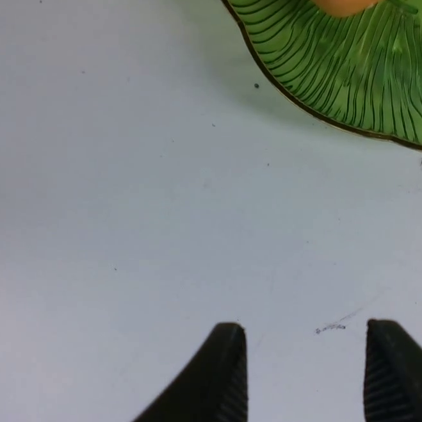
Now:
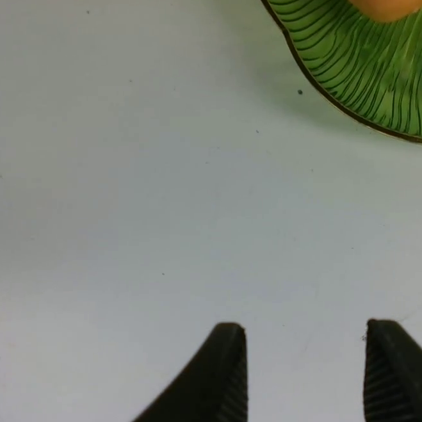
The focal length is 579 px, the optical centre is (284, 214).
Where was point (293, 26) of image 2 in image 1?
[249, 19]
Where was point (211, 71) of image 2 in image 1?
[166, 63]
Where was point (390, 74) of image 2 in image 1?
[346, 69]
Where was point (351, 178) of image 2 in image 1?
[307, 173]
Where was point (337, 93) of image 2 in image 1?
[293, 87]
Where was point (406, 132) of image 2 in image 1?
[360, 126]
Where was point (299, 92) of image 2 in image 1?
[255, 86]
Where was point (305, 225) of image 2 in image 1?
[262, 219]
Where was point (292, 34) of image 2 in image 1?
[248, 27]
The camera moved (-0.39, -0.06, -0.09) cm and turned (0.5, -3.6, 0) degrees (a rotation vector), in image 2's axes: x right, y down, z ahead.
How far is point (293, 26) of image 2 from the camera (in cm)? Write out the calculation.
Same point in image 1: (249, 19)
Lens distortion: small
Corrected for the turn = (249, 19) rotated by (-0.5, 3.6, 0) degrees = (285, 25)
Shift in x = 285 − 293 = -8 px, too small to triangulate
Depth by eye ≈ 29.2 cm
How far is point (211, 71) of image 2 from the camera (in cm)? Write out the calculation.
Same point in image 1: (166, 63)
Lens distortion: small
Corrected for the turn = (166, 63) rotated by (-0.5, 3.6, 0) degrees = (204, 70)
Shift in x = 204 − 211 = -7 px, too small to triangulate
Depth by eye ≈ 34.0 cm
